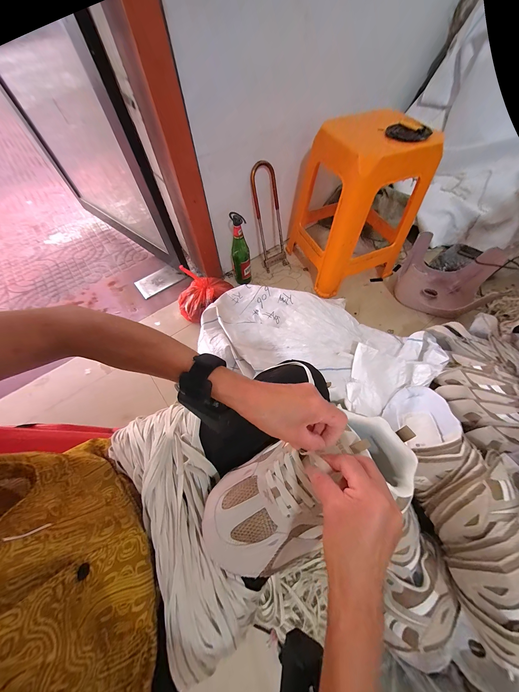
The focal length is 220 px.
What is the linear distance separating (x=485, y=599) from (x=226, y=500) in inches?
18.38

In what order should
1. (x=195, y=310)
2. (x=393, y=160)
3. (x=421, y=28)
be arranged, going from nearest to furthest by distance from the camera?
(x=393, y=160) < (x=195, y=310) < (x=421, y=28)

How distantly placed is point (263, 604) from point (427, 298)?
114.2 cm

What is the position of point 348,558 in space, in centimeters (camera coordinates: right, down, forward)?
(7.1, 17.0, 17.7)

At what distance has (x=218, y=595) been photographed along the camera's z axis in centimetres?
24.7

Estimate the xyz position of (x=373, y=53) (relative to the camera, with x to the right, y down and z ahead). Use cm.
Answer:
(49.0, -125.9, 95.6)

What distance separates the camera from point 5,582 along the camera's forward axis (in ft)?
0.529

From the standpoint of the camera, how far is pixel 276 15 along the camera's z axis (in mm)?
534

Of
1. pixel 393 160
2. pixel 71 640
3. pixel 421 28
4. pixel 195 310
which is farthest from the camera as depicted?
pixel 421 28

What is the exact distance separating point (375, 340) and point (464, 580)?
603 millimetres

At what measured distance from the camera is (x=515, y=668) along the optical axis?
0.326m

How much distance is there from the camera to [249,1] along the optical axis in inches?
18.01

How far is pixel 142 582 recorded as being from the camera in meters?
0.239

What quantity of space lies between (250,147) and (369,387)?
93.8 cm

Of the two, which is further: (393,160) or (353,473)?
(393,160)

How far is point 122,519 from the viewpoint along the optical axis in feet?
0.799

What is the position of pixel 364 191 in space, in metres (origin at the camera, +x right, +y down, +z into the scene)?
(0.310, -0.453, 0.653)

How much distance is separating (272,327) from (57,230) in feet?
3.922

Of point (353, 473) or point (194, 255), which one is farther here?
point (194, 255)

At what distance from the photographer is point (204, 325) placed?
72.4cm

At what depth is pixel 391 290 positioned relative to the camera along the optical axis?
3.190 ft

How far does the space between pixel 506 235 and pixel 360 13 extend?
3.372 ft

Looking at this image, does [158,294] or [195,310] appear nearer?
[195,310]
